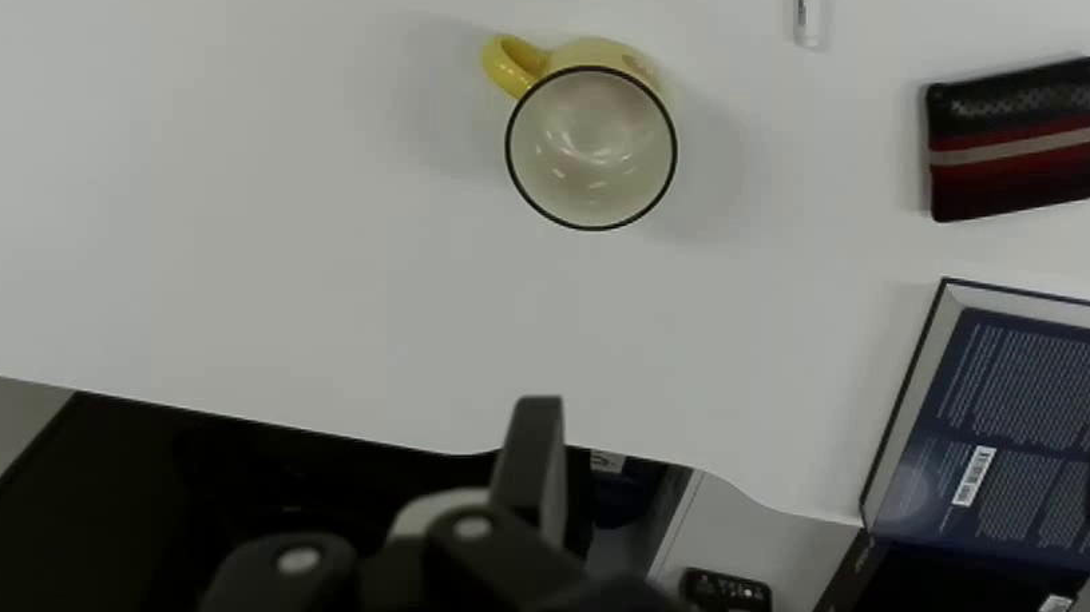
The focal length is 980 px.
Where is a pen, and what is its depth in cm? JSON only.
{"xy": [807, 27], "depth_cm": 58.9}
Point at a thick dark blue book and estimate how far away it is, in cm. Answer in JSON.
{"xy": [1026, 357], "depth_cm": 65.5}
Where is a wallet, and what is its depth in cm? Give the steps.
Pixel: (1021, 120)
Edge pixels: (1007, 74), (1029, 209)
Size in the image = √((1029 − 1007)² + (209 − 74)²) = 137 px
Real size ≈ 8.7 cm
Depth = focal length × real size / size in the image = 980 × 8.7 / 137 = 62.2 cm
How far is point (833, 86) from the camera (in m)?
0.612
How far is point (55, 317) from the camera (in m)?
0.705
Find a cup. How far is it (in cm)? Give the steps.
Pixel: (593, 136)
Edge pixels: (505, 144), (667, 105)
Size in the image = √((667 − 505)² + (144 − 105)²) = 167 px
Real size ≈ 9.9 cm
Depth = focal length × real size / size in the image = 980 × 9.9 / 167 = 58.1 cm
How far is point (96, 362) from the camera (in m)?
0.724
